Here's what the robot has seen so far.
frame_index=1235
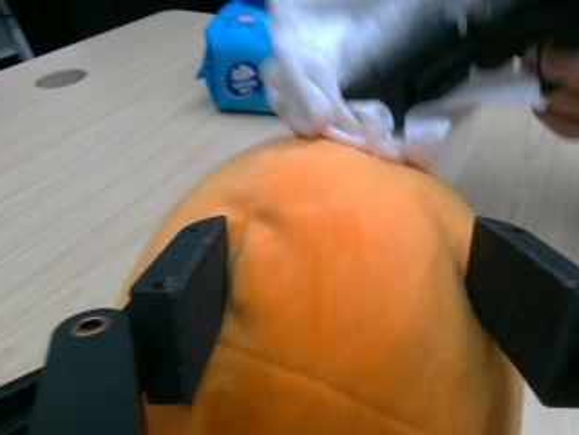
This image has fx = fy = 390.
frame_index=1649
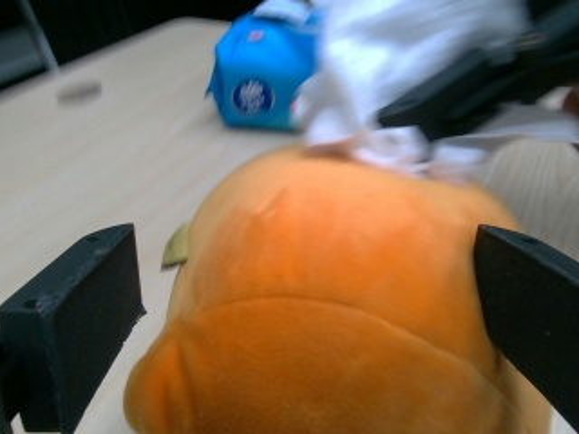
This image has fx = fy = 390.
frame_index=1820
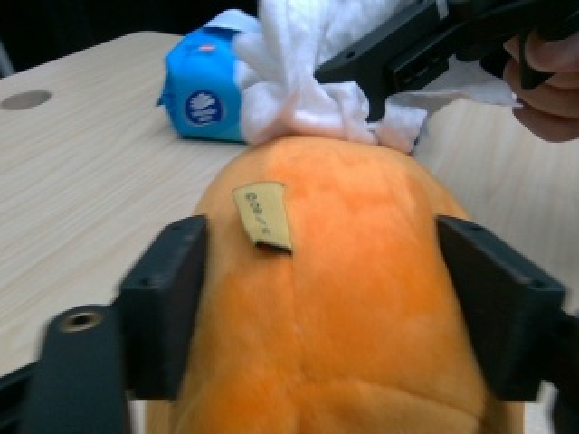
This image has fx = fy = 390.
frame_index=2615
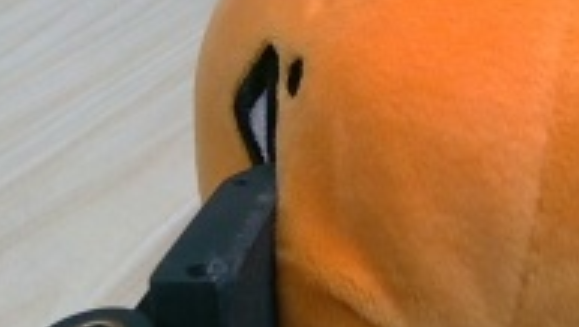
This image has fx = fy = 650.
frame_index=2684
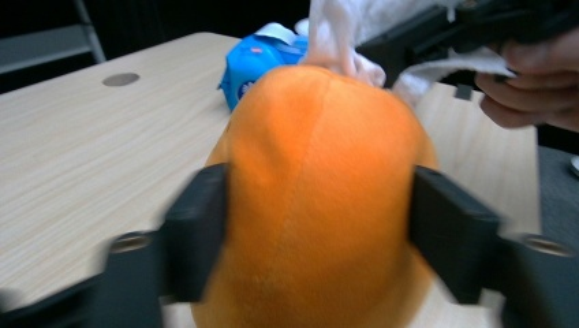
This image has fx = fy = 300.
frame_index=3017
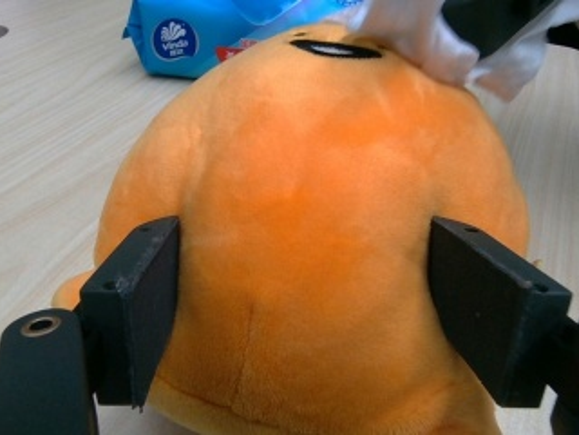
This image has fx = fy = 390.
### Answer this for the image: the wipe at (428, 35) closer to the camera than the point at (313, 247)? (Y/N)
N.

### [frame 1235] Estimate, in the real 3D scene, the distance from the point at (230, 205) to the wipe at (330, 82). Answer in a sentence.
It comes to 51 millimeters.

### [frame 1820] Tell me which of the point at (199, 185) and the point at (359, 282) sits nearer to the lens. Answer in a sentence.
The point at (359, 282) is closer to the camera.

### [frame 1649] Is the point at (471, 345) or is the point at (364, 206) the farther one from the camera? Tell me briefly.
the point at (364, 206)

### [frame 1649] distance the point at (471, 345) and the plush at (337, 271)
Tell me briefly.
roughly 32 millimeters

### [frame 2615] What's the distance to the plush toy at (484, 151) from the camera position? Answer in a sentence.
I'd say 70 millimeters.

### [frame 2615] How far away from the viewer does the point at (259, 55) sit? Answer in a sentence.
I'd say 94 millimeters.

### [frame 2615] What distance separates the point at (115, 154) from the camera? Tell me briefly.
About 244 millimeters from the camera.

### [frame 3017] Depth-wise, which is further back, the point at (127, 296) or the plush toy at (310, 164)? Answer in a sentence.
The plush toy at (310, 164) is deeper.

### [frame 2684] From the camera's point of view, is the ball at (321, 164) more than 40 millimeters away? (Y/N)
Y.

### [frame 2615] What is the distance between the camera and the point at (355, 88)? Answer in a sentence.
I'd estimate 76 millimeters.

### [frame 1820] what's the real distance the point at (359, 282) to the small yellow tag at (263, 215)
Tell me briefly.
Somewhere around 23 millimeters.

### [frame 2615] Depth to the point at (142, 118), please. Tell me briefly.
Looks like 258 millimeters.

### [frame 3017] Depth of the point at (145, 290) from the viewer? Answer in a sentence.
The depth is 70 millimeters.

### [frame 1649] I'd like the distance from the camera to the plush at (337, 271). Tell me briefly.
Roughly 90 millimeters.

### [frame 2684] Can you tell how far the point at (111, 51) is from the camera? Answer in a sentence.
I'd estimate 1738 millimeters.

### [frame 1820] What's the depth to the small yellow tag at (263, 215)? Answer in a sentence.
It's 81 millimeters away.

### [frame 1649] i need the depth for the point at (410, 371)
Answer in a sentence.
The depth is 83 millimeters.

